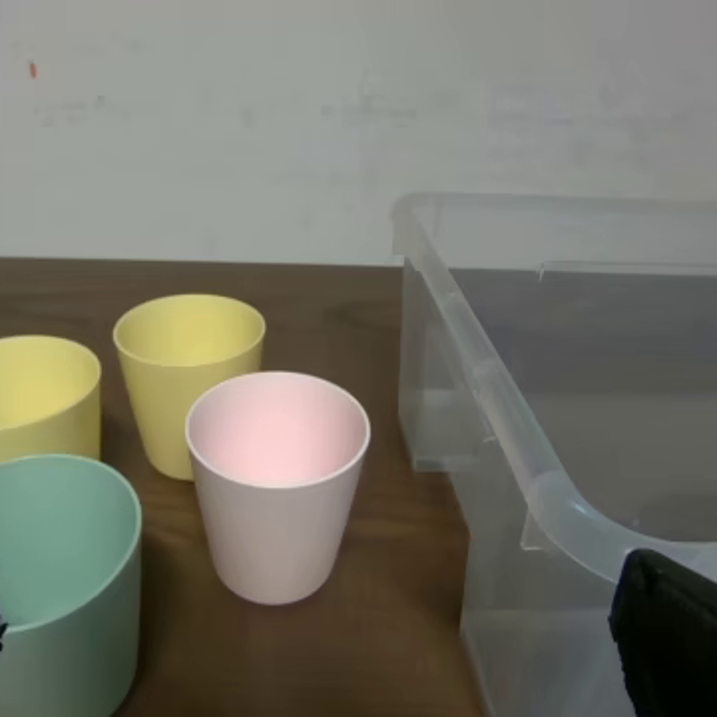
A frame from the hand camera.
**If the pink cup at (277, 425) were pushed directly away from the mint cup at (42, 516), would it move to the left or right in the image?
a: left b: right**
b

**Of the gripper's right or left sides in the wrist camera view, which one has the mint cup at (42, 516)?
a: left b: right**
a

